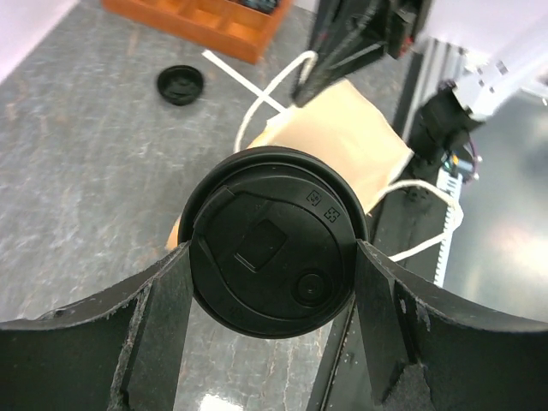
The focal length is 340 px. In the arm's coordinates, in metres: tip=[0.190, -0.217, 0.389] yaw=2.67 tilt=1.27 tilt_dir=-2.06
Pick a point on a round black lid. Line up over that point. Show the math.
Round black lid: pixel (272, 222)
Spot straight below the gripper: (275, 248)
Offset right in the picture ≈ -0.001 m
Offset up in the picture ≈ 0.007 m
Picture right, in the arm's axes = (cos(yaw), sin(yaw)) = (cos(2.67), sin(2.67)) = (-0.891, 0.454)
Picture up, in the arm's axes = (-sin(yaw), cos(yaw)) = (-0.454, -0.891)
Move = offset right × picture right + offset up × picture up = -0.001 × (-0.891, 0.454) + 0.007 × (-0.454, -0.891) = (-0.002, -0.007) m
Target = tip + move = (0.190, -0.217) + (-0.002, -0.007) = (0.188, -0.224) m
Length of the move = √((-0.002)² + (-0.007)²) = 0.007 m
Lined up before the move (within 0.02 m)? 0.007 < 0.02, so yes
